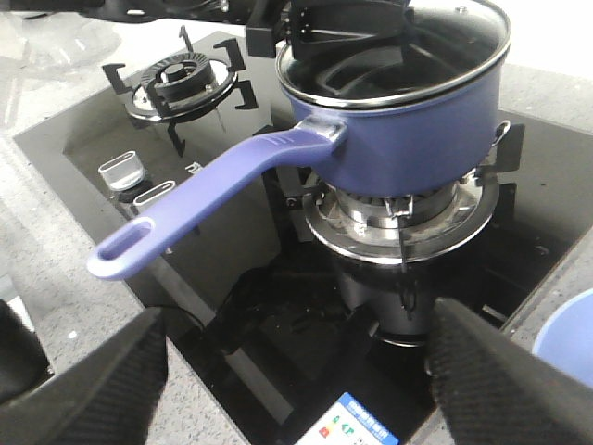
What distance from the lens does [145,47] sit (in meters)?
0.900

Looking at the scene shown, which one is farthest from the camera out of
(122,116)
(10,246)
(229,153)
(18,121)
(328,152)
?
(18,121)

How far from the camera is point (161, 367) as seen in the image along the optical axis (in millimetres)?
107

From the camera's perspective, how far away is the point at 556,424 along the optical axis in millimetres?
63

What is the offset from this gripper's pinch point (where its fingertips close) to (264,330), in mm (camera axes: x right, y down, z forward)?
(-29, 61, 240)

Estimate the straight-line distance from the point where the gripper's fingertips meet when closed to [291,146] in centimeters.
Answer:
15.8

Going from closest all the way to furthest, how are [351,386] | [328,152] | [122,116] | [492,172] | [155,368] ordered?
1. [155,368]
2. [328,152]
3. [351,386]
4. [492,172]
5. [122,116]

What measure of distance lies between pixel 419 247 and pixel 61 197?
44.0 cm

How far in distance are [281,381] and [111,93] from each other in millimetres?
627

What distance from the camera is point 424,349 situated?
0.318 meters

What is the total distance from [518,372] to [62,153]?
2.271 feet

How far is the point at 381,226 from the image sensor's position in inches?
15.10

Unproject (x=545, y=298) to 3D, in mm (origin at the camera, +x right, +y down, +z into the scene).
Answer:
(176, 62, 328)

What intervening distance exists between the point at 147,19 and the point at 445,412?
12.92 inches

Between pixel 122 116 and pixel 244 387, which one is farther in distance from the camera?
pixel 122 116

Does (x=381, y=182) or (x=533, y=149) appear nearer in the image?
(x=381, y=182)

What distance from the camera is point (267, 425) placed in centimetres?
30.1

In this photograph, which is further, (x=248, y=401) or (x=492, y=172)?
(x=492, y=172)

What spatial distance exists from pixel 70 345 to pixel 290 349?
0.195 metres

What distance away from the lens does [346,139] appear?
30.2 cm

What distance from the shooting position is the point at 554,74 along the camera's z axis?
0.528 metres

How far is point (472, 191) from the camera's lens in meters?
0.397

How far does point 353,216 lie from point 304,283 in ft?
0.240

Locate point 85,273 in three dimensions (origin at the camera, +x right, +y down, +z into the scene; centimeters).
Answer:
(-21.2, 6.0, 45.1)

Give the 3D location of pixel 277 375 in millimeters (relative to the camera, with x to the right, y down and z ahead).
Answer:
(-16, 117, 327)

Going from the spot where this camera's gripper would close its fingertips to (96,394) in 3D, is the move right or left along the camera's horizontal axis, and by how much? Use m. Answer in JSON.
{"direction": "left", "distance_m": 0.035}

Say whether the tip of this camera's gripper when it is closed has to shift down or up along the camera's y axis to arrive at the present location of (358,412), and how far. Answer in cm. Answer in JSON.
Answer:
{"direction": "down", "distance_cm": 9.7}
